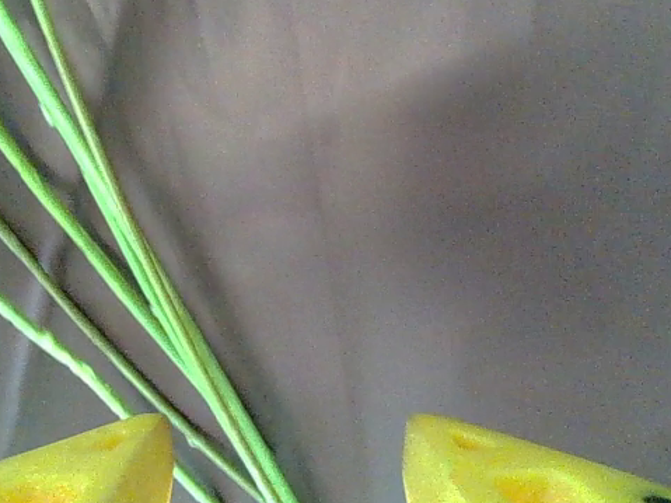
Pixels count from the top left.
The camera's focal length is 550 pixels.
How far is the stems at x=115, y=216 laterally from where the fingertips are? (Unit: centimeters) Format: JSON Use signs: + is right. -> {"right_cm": -5.5}
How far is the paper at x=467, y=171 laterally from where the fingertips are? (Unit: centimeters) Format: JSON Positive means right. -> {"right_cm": 4.7}
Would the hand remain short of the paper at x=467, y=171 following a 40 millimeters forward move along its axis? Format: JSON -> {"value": true}
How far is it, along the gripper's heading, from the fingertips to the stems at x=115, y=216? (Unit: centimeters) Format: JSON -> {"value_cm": 9.4}
